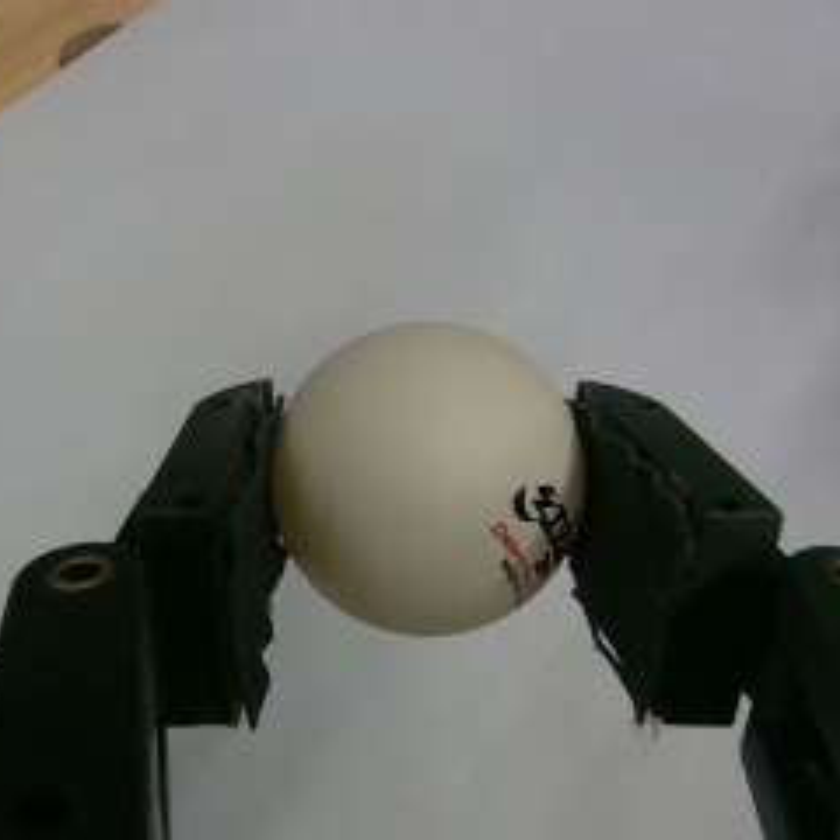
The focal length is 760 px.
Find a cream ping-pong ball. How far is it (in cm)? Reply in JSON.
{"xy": [418, 512], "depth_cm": 8.1}
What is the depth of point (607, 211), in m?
0.31
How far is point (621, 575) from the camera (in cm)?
8.5
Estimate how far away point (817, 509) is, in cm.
25.5
